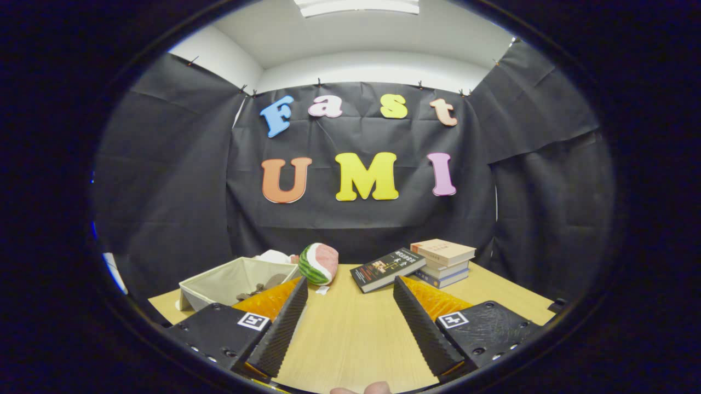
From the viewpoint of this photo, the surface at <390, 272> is 55.7 cm away.
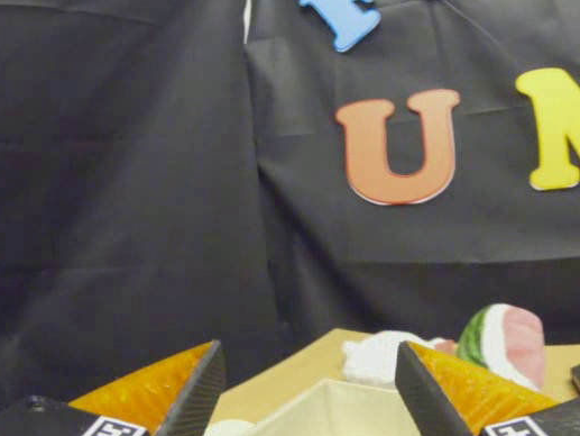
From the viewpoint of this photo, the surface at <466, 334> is 54.0 cm away.
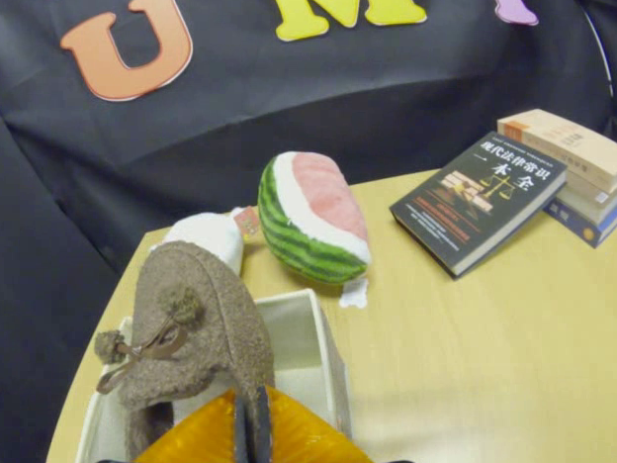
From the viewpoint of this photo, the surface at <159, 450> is 7.2 cm away.
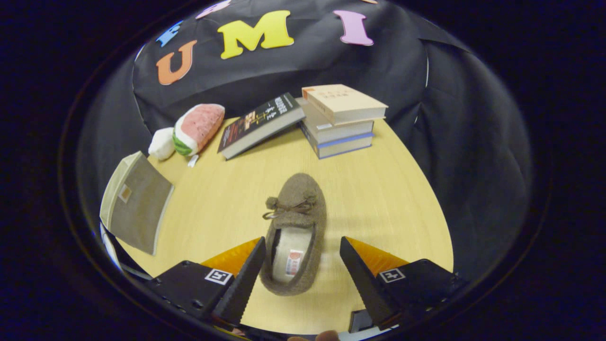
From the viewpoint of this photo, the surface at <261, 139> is 39.8 cm away.
